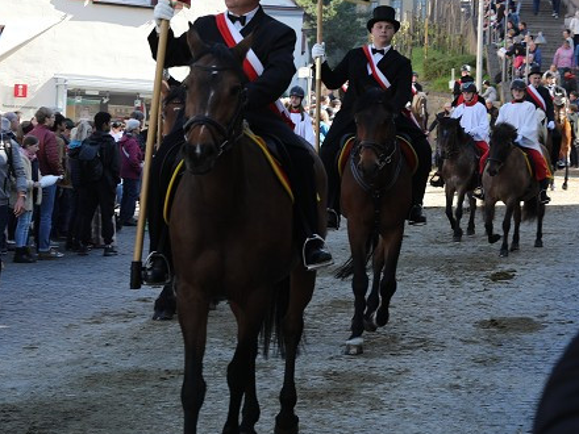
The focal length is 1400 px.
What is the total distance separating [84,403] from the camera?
931cm

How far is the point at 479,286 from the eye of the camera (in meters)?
15.1

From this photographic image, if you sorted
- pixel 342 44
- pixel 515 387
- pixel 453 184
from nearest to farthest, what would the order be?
1. pixel 515 387
2. pixel 453 184
3. pixel 342 44

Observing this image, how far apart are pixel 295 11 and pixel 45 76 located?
6901 millimetres

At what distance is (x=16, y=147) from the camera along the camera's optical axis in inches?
579

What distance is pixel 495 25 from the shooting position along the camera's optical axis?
4781cm

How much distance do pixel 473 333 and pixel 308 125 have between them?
10.2m

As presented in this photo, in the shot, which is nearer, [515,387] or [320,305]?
[515,387]

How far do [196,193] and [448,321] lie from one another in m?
5.87

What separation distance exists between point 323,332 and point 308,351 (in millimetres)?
1101

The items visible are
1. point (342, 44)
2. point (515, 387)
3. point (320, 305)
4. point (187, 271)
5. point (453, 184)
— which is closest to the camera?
point (187, 271)

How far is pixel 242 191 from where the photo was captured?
7445 millimetres

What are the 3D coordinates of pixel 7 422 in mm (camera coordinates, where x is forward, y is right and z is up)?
(8734, -1730, -1258)

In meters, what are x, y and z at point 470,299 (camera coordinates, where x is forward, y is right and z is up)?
(14.17, 1.82, -0.82)

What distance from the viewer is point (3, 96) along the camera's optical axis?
2969 cm

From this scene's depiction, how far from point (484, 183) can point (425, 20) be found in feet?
127

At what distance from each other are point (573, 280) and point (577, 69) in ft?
83.4

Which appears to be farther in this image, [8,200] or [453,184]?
[453,184]

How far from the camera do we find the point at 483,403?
360 inches

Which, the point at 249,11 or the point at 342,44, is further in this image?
the point at 342,44

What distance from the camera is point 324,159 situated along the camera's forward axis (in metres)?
12.7

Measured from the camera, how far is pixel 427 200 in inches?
1107

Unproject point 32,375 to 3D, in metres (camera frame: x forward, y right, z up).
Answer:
(10.53, -1.91, -1.17)
